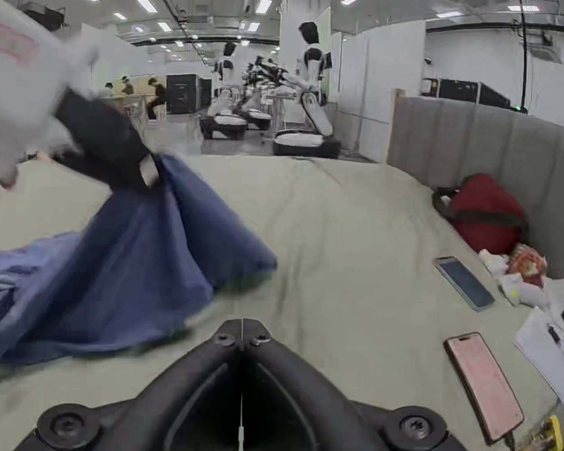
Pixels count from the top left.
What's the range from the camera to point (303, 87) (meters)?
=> About 2.125 meters from the camera.
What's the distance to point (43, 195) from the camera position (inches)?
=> It's roughly 20.3 inches from the lens.
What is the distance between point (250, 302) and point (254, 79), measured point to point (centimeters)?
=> I'd say 383.8 centimeters.
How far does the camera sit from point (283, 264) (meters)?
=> About 0.402 meters from the camera.
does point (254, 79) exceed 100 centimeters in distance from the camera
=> Yep.
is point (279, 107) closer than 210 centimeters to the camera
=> Nope.
